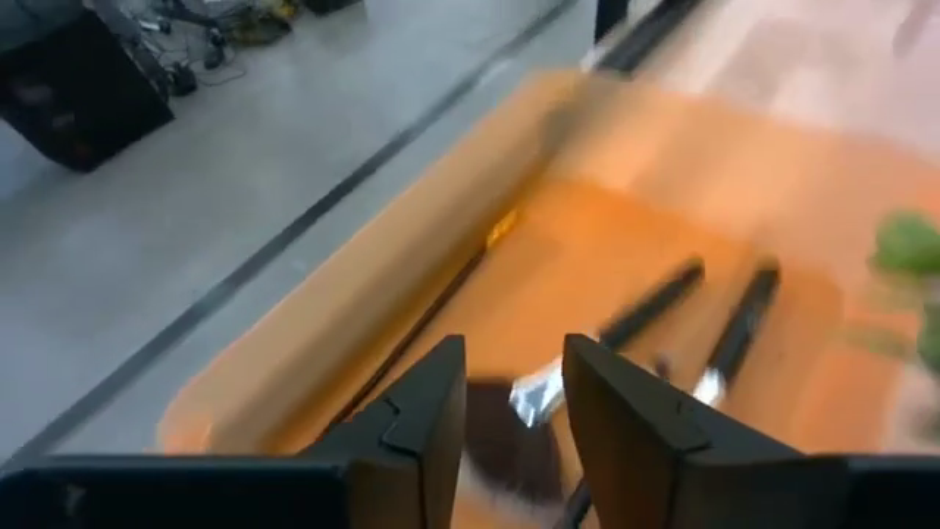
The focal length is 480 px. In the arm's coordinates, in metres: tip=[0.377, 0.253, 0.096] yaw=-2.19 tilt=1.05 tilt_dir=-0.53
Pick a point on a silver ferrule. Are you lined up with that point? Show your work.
Silver ferrule: pixel (536, 396)
Going straight down, the gripper lands at: (543, 476)
Gap right in the picture ≈ 0.000 m
Gap up in the picture ≈ 0.032 m
Picture right, in the arm's axes = (cos(yaw), sin(yaw)) = (cos(-2.19), sin(-2.19)) = (-0.580, -0.814)
Picture up, in the arm's axes = (-sin(yaw), cos(yaw)) = (0.814, -0.580)
Move = gap right × picture right + gap up × picture up = 0.000 × (-0.580, -0.814) + 0.032 × (0.814, -0.580) = (0.026, -0.019) m
New position = tip + move = (0.377, 0.253) + (0.026, -0.019) = (0.403, 0.234) m
Distance to move = √(0.026² + (-0.019)²) = 0.032 m
Lined up (within 0.02 m)? 0.032 ≥ 0.02, so no
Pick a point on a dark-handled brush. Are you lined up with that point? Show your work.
Dark-handled brush: pixel (510, 463)
Going straight down, the gripper lands at: (543, 476)
Gap right in the picture ≈ -0.012 m
Gap up in the picture ≈ 0.004 m
Picture right, in the arm's axes = (cos(yaw), sin(yaw)) = (cos(-2.19), sin(-2.19)) = (-0.580, -0.814)
Picture up, in the arm's axes = (-sin(yaw), cos(yaw)) = (0.814, -0.580)
Move = gap right × picture right + gap up × picture up = -0.012 × (-0.580, -0.814) + 0.004 × (0.814, -0.580) = (0.010, 0.007) m
New position = tip + move = (0.377, 0.253) + (0.010, 0.007) = (0.387, 0.260) m
Distance to move = √(0.010² + 0.007²) = 0.012 m
Lined up (within 0.02 m)? 0.012 < 0.02, so yes
